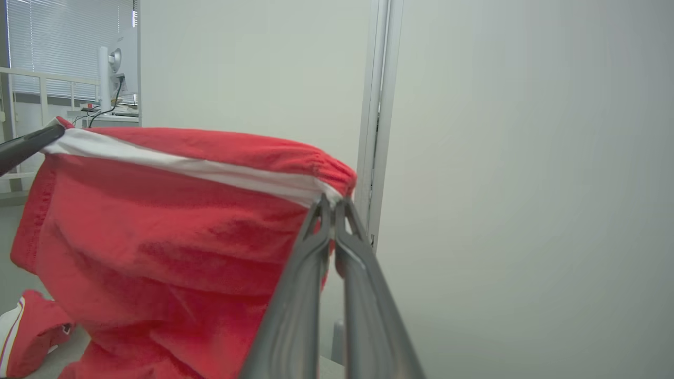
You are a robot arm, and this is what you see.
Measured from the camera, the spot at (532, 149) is 48 centimetres away.
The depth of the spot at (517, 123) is 48 centimetres.
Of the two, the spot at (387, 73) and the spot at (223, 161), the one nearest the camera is the spot at (223, 161).
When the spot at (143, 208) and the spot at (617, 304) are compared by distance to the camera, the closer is the spot at (143, 208).
